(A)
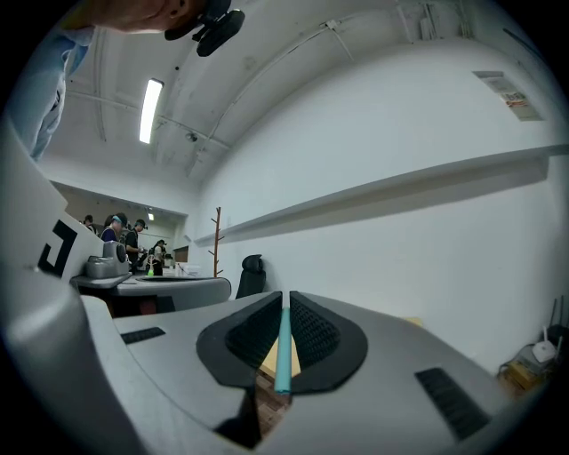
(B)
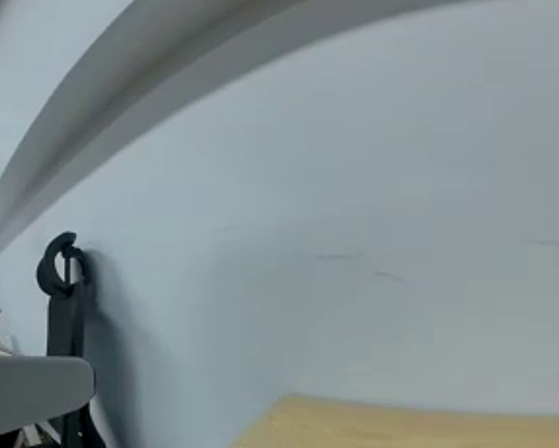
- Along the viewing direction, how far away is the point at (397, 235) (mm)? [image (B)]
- around 423 mm
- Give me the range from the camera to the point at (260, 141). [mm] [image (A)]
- around 1532 mm
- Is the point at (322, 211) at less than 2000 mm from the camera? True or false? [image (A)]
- true
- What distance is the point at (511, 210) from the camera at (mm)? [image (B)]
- around 353 mm
